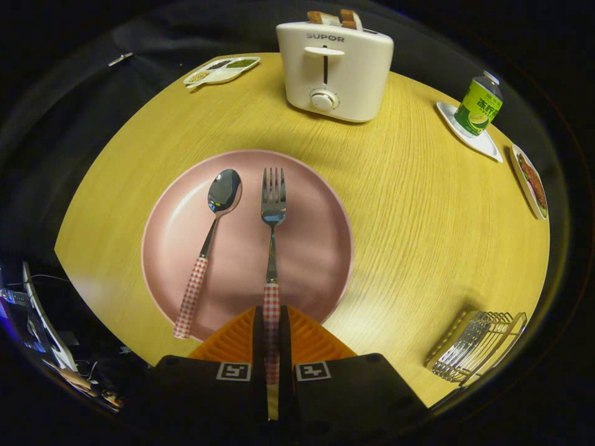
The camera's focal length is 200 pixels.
I want to know how far the pink plate @ 319,248 is from the camera. [m]
about 0.183 metres
From this vantage point, how far off is the spoon @ 224,192, in m?
about 0.193 metres
What's the depth of the point at 429,315 in this frame, in m?
about 0.159 metres
Camera-to-point at 135,306 range, in m?
about 0.167 metres
Compute the depth of the point at 330,237 in camera coordinates. [m]
about 0.184 metres
Which is closest to the camera between the point at 251,248 and the point at 307,343?
the point at 307,343
